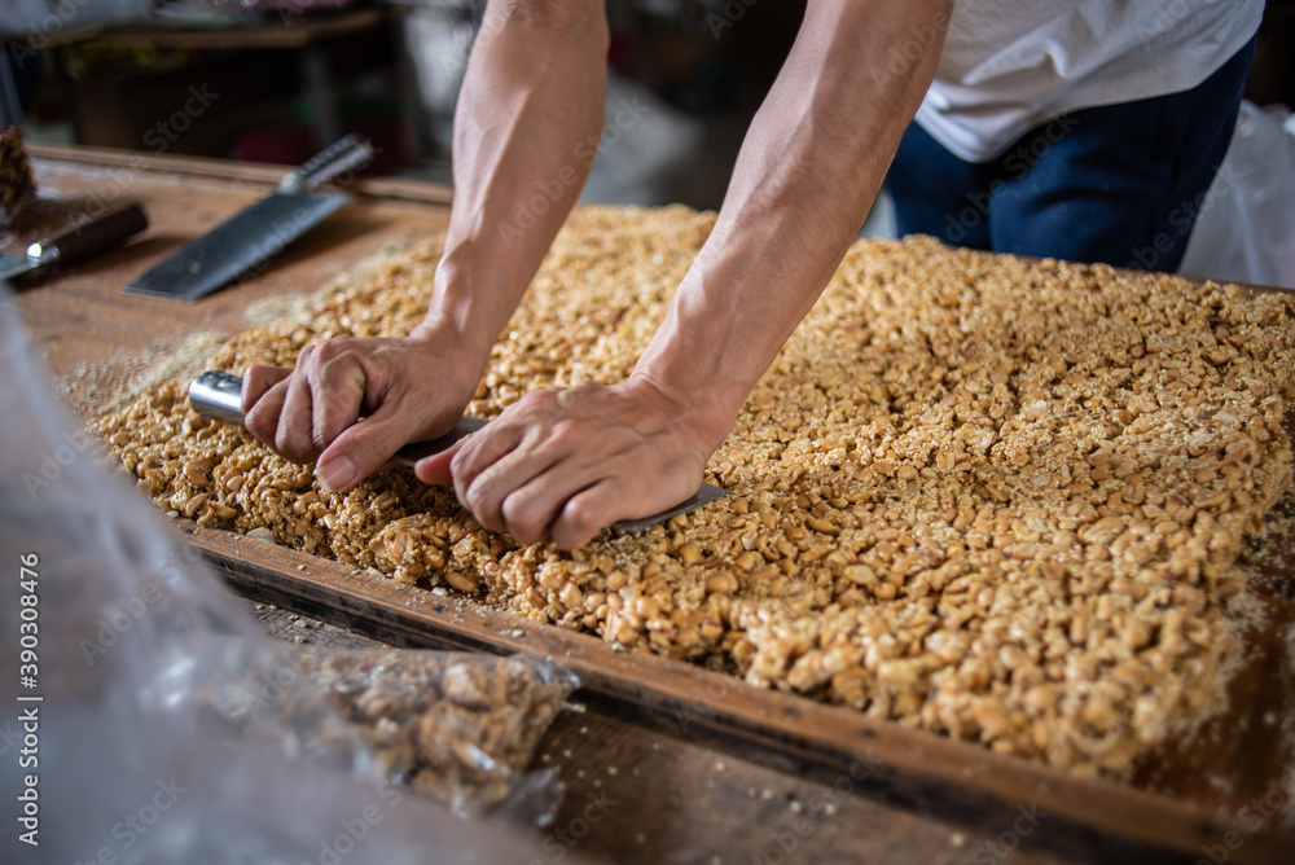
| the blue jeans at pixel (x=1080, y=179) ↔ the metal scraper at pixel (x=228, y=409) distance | 0.666 meters. |
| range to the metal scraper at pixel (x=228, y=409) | 0.735 meters. |
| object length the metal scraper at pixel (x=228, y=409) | 0.337 meters. |
